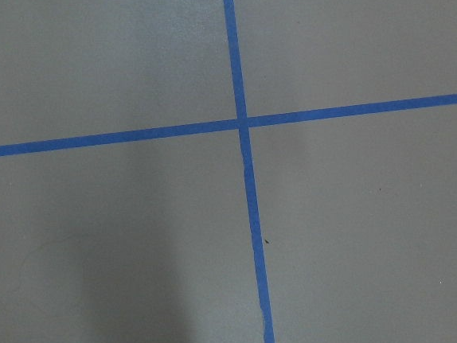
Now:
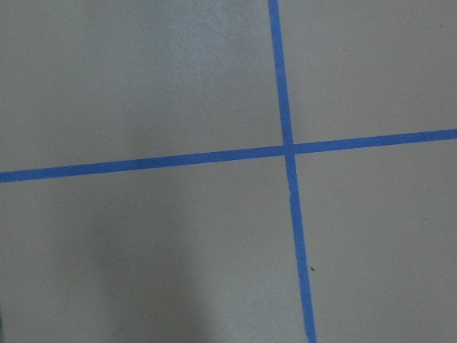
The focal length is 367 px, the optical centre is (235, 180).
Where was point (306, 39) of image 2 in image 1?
[258, 12]
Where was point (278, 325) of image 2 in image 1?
[233, 298]
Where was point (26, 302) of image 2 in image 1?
out of view
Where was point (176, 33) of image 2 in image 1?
[128, 8]
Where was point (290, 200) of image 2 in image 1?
[245, 174]
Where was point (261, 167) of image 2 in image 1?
[215, 141]
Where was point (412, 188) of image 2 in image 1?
[366, 160]
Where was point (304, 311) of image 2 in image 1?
[259, 283]
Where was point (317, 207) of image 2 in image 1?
[271, 180]
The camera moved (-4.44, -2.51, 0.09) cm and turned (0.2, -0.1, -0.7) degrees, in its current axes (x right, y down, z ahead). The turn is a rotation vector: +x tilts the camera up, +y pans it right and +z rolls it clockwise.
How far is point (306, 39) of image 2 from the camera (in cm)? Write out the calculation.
Match in image 1: (258, 12)
Lens distortion: small
With the camera's turn undone = (258, 12) rotated by (-0.2, 0.1, 0.7) degrees = (261, 14)
Parallax in x = 261 - 306 = -45 px
Pixels from centre = 261 - 235 = 26 px
Depth = (focal length * move right - pixels from centre * move ahead) / parallax = (367 * (-4.44) - 26 * 0.09) / (-45) = (-1629.48 - 2.34) / (-45) = -1631.82 / (-45) = 36.3 cm
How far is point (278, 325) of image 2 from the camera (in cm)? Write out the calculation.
Match in image 1: (233, 298)
Lens distortion: small
With the camera's turn undone = (233, 298) rotated by (-0.2, 0.1, 0.7) degrees = (232, 299)
Parallax in x = 232 - 278 = -46 px
Pixels from centre = 232 - 235 = -3 px
Depth = (focal length * move right - pixels from centre * move ahead) / parallax = (367 * (-4.44) - (-3) * 0.09) / (-46) = (-1629.48 - (-0.27)) / (-46) = -1629.21 / (-46) = 35.4 cm
